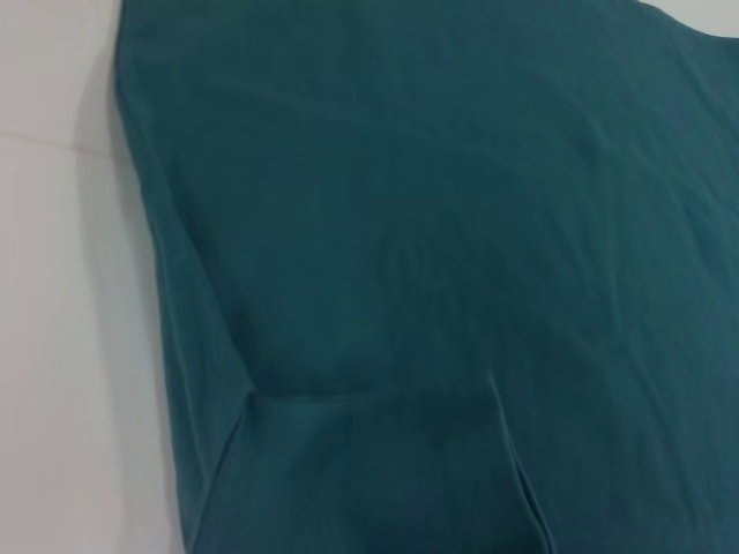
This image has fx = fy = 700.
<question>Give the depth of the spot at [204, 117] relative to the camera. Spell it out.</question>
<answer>Thirteen inches</answer>
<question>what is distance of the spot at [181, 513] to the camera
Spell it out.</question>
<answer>Nine inches</answer>
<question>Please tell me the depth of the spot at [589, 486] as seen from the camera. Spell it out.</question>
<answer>Twelve inches</answer>
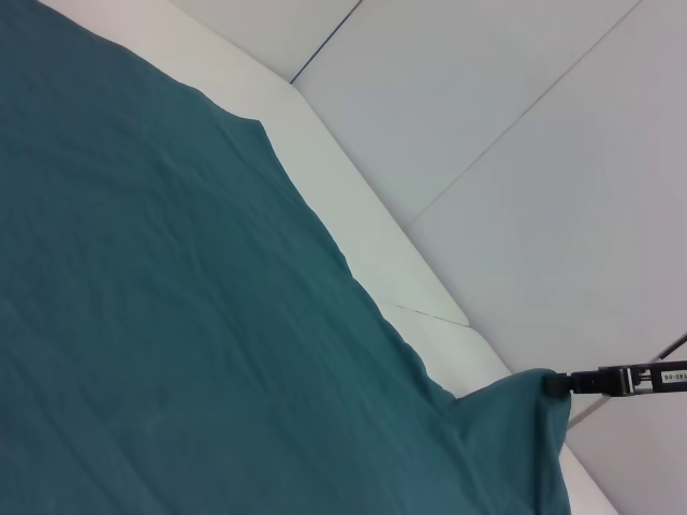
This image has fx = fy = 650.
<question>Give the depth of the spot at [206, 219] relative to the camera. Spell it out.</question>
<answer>Twenty-one inches</answer>
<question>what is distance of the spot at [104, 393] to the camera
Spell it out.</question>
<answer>Twelve inches</answer>
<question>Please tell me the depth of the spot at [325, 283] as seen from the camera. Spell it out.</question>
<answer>Twenty-four inches</answer>
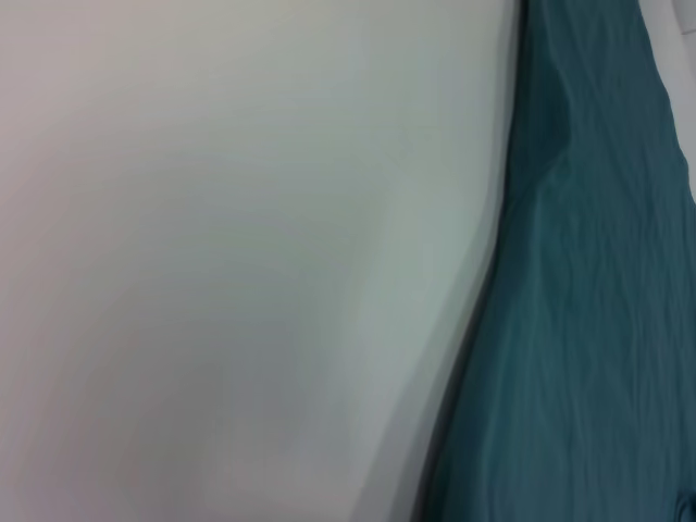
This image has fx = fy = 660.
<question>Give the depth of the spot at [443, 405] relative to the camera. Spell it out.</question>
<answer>Ten inches</answer>
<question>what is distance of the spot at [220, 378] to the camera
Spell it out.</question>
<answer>Six inches</answer>
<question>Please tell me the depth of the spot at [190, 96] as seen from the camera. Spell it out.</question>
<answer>Six inches</answer>
